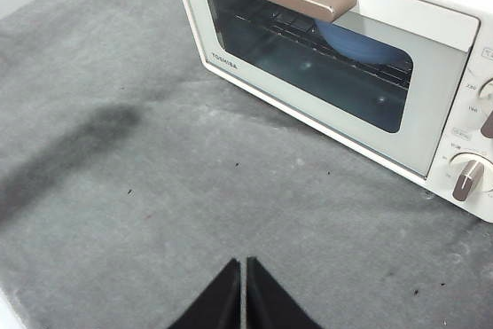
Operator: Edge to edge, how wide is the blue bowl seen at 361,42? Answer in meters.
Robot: Something like 0.021 m.
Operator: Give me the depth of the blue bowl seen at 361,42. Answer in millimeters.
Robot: Roughly 304 mm.
